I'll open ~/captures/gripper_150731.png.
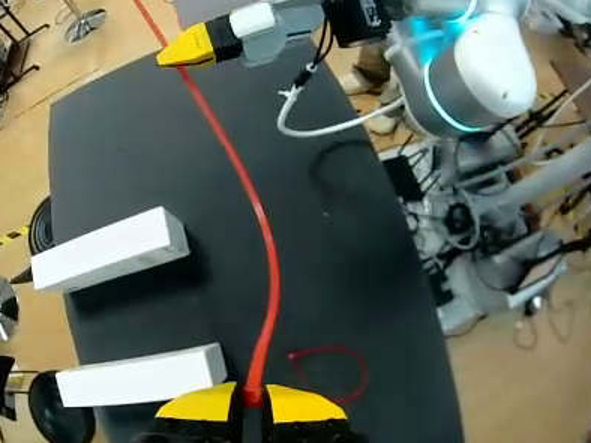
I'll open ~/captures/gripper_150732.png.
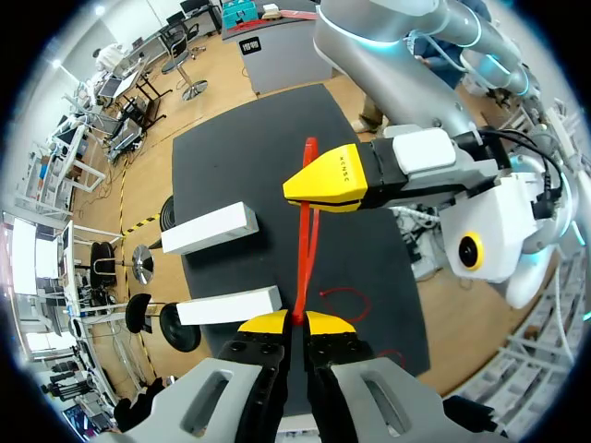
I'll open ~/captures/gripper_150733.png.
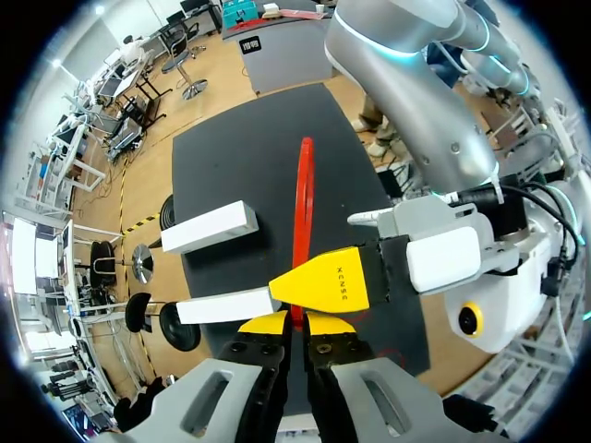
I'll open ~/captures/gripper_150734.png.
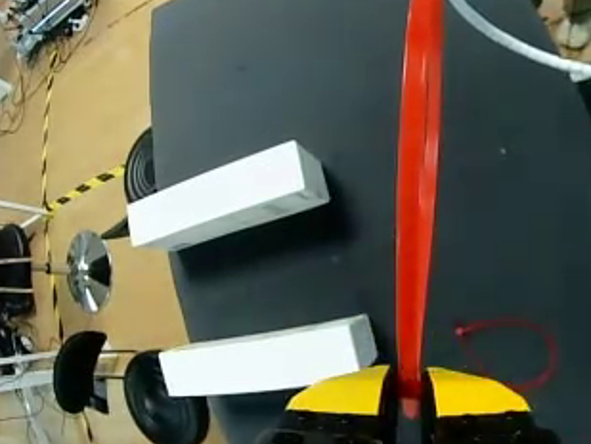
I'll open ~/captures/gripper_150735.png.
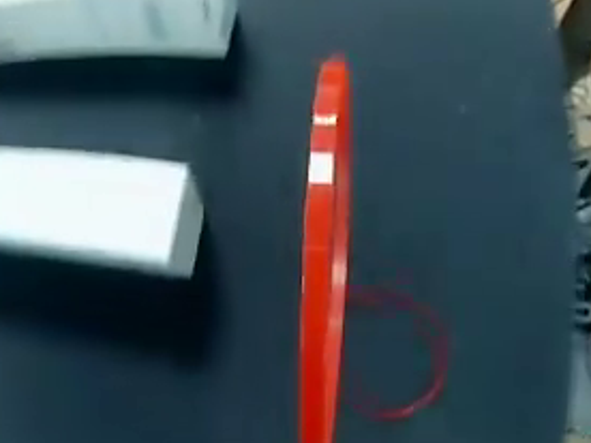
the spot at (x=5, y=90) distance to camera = 16 inches
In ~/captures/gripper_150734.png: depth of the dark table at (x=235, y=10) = 27 inches
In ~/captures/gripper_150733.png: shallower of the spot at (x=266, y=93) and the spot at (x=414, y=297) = the spot at (x=414, y=297)
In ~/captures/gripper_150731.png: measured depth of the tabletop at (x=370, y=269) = 22 inches
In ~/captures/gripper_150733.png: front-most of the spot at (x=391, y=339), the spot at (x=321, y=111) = the spot at (x=391, y=339)
